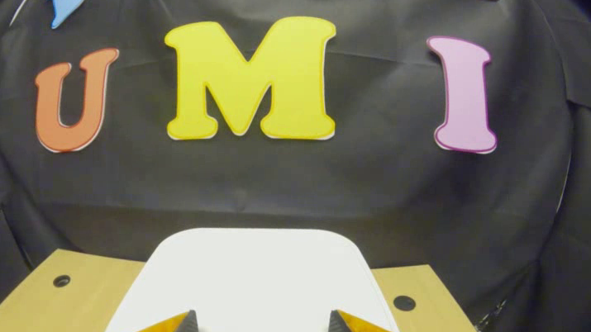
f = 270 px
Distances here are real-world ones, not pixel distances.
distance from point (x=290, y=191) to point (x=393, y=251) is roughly 32 cm
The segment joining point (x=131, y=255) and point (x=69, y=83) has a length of 58 cm.
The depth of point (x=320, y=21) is 47 cm.
